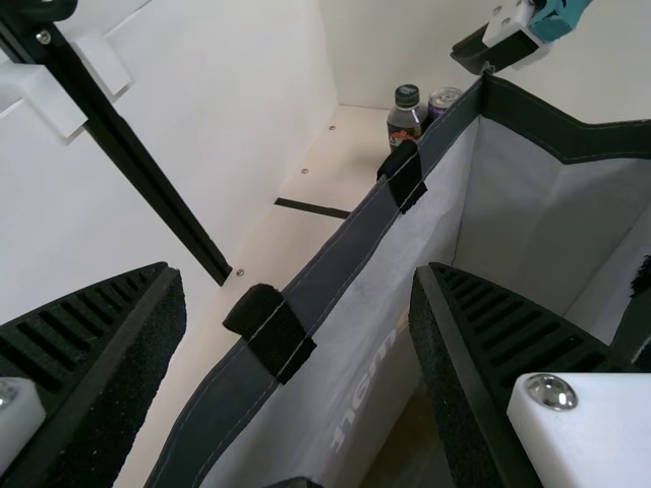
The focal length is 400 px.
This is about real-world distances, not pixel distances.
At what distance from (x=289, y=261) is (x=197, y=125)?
26.8 centimetres

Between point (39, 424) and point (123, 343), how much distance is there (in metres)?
0.021

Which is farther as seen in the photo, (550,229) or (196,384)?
(196,384)

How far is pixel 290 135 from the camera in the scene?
2.566 ft

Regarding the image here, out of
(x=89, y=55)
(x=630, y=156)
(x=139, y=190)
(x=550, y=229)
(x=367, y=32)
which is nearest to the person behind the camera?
(x=630, y=156)

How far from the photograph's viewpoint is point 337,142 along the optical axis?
2.787 feet

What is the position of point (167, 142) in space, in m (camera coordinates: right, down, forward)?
(-0.209, -0.125, 0.521)

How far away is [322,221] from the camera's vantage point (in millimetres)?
732

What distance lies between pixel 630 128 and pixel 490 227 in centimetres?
13.5

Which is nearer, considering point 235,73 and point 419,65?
point 235,73

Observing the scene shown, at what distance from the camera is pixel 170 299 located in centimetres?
10.8

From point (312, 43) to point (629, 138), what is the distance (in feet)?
2.202

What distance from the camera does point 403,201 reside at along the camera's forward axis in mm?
237

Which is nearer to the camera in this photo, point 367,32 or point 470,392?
point 470,392

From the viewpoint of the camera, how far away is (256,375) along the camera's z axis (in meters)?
0.181

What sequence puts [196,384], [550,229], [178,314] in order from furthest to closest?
[196,384] > [550,229] > [178,314]

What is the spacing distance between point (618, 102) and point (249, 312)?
73.7 cm

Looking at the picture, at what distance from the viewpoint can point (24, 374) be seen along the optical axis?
0.250 feet

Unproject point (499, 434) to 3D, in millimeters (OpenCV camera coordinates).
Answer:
(29, 33, 66)

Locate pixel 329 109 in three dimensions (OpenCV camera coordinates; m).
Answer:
(0.008, -0.290, 0.895)

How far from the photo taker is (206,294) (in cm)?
66.5

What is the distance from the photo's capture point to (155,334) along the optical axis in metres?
0.099

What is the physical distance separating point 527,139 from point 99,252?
462mm
